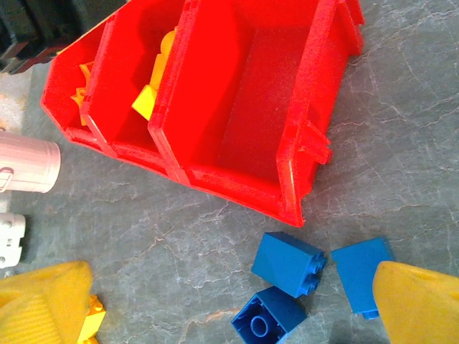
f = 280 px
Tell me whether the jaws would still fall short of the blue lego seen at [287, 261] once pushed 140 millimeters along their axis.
No.

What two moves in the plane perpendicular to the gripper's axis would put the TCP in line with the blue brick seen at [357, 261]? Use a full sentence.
Move the gripper 77 millimeters to the right and 54 millimeters down.

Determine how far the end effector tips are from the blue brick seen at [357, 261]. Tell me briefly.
It's 112 millimeters.

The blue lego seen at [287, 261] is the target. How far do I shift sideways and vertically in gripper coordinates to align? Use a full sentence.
Move the gripper 39 millimeters to the right and 72 millimeters down.

